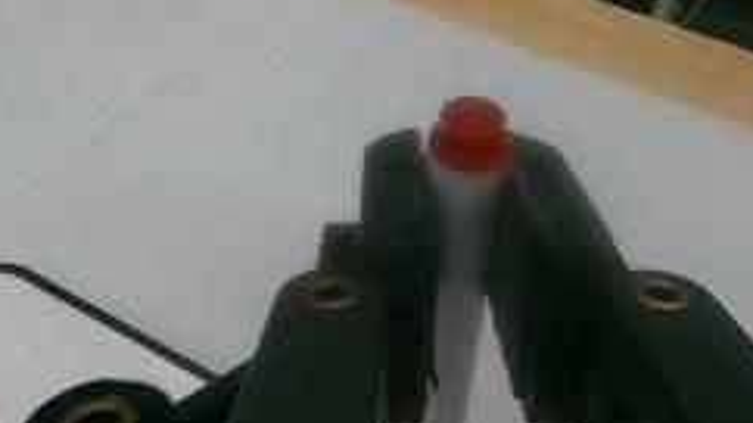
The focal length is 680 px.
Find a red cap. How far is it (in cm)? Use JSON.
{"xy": [468, 147], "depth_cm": 8.9}
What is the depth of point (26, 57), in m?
0.28
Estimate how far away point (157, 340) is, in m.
0.19
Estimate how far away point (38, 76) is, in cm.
27.4
